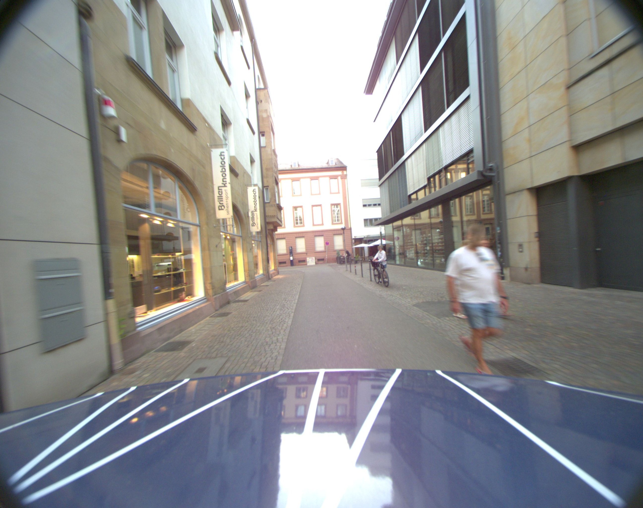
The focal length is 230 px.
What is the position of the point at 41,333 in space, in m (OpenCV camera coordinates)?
(-2.86, 0.78, 2.30)

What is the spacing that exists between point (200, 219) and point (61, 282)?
410 cm

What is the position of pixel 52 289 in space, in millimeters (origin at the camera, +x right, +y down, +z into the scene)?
(-2914, 359, 2431)

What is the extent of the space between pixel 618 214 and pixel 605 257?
1107mm

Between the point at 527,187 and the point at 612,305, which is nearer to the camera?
the point at 612,305

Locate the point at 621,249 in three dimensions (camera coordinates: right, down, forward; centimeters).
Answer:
(743, -18, 563)

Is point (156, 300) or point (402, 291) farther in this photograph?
point (402, 291)

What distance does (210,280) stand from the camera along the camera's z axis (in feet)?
21.4

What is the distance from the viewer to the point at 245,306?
25.0ft

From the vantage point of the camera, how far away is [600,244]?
6009mm

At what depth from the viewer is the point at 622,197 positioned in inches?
216

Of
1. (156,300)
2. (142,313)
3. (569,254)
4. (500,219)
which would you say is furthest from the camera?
(500,219)

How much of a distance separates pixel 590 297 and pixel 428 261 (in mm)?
8260

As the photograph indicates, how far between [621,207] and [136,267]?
11349mm

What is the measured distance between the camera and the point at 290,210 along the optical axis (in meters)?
32.1

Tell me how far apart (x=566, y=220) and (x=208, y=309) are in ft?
34.2

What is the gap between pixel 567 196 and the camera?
6379 mm

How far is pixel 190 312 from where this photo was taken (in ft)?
18.6

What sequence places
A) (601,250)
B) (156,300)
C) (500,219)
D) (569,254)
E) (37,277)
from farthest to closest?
(500,219) → (569,254) → (601,250) → (156,300) → (37,277)

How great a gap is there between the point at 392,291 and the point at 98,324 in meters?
8.28

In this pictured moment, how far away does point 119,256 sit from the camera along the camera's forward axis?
3558mm

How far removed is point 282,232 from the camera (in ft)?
105

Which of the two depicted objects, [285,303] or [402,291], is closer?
[285,303]
